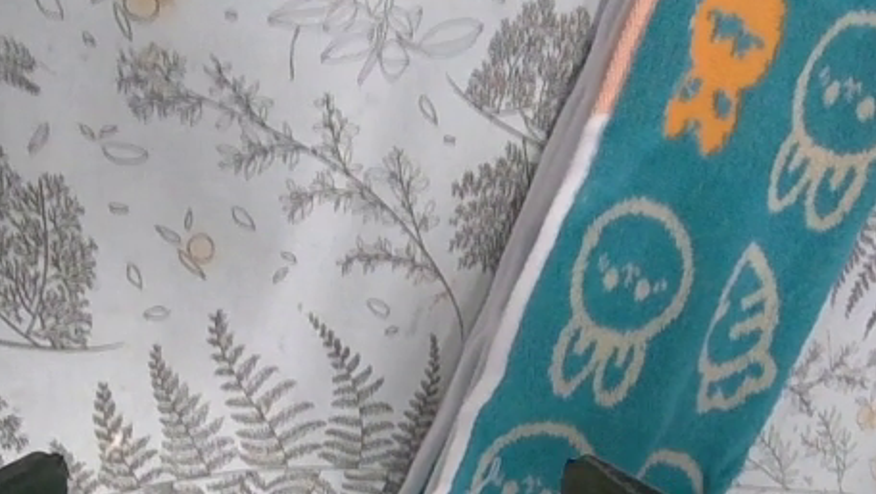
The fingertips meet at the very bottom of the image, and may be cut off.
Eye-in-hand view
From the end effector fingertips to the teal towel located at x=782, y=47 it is 8.5 inches.
